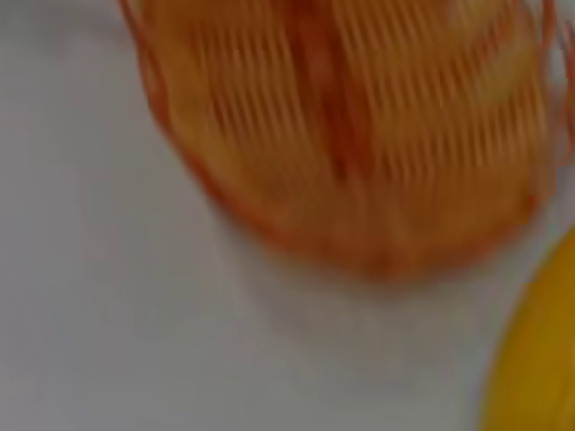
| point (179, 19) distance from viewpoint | 13.8 in |
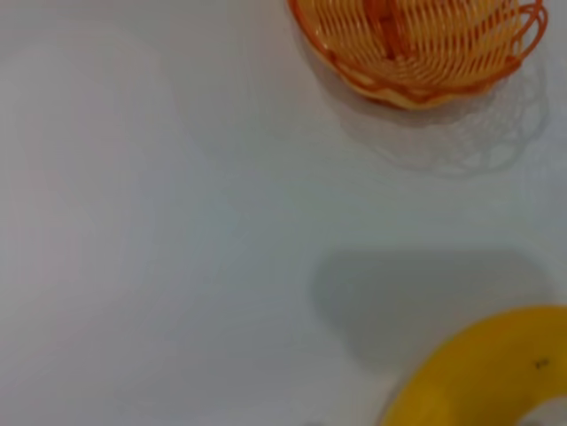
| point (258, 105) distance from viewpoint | 10.5 in |
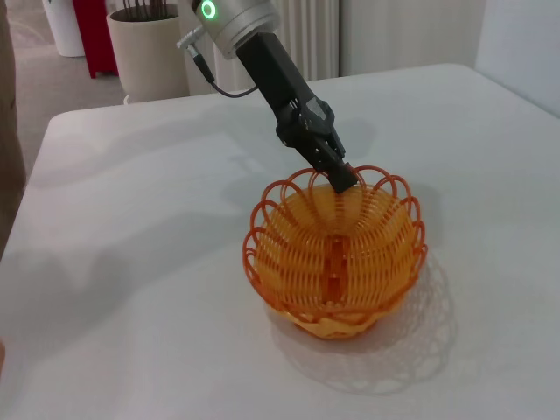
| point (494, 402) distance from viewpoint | 11.7 in |
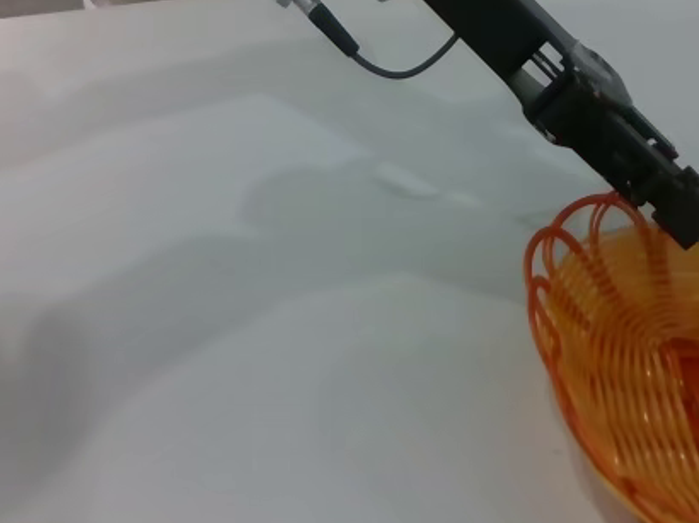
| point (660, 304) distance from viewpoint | 15.2 in |
